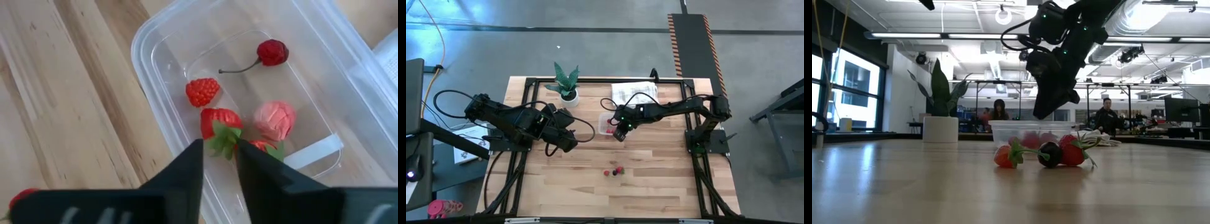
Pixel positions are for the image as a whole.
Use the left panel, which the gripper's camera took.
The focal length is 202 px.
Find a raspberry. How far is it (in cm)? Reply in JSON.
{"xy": [202, 91], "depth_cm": 16.3}
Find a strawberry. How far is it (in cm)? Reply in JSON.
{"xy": [220, 124], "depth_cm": 12.8}
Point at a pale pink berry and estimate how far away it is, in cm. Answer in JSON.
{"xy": [274, 119], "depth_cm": 14.4}
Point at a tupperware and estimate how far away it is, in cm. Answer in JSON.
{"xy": [163, 43], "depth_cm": 14.7}
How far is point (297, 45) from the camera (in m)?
0.166
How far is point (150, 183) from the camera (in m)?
0.061
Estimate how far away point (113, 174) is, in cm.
19.4
